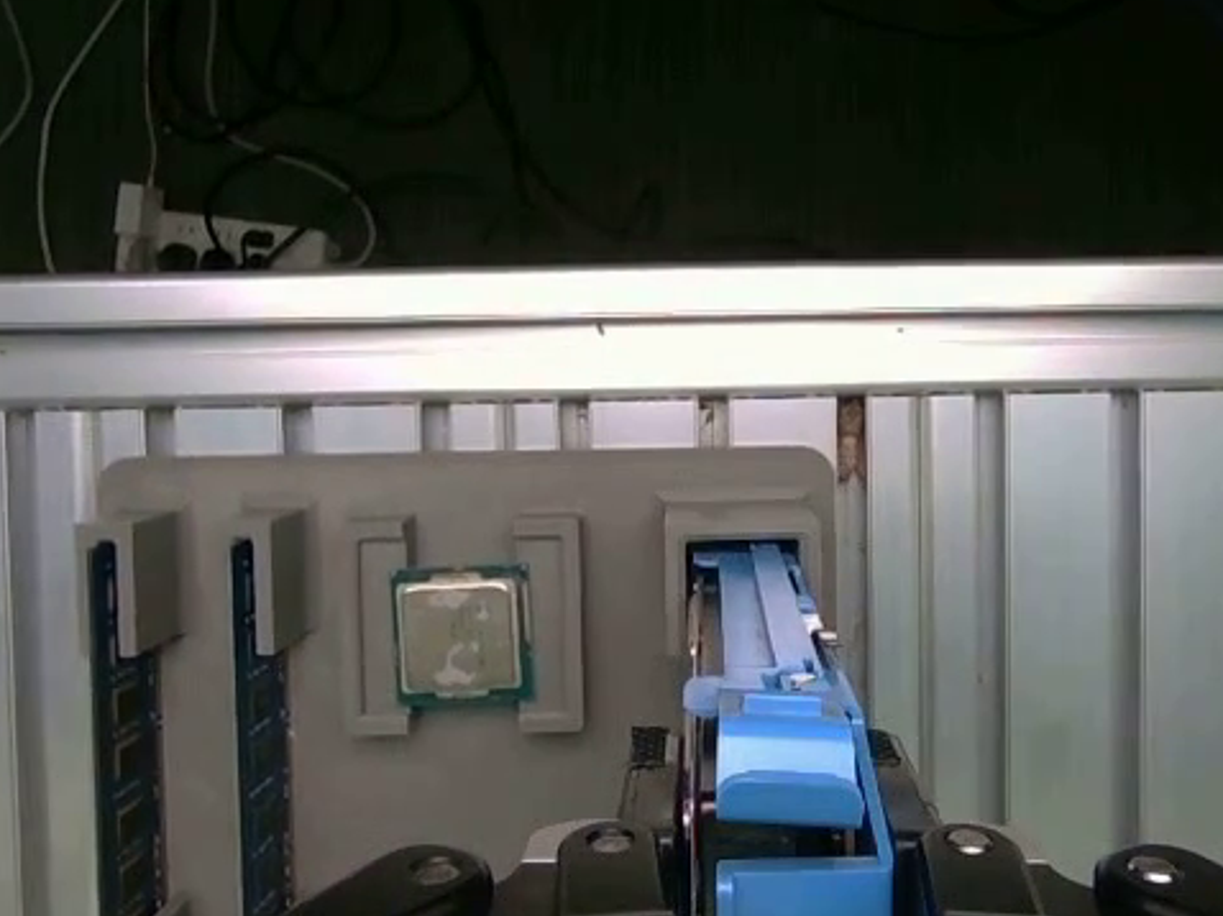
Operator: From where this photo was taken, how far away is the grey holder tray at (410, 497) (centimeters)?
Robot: 28.2
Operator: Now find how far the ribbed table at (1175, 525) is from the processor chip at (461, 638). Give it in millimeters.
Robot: 207
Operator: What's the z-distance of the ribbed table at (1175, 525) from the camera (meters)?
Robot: 0.296
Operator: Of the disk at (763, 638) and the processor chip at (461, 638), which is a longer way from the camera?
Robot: processor chip
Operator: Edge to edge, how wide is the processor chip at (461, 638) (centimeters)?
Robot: 3.5
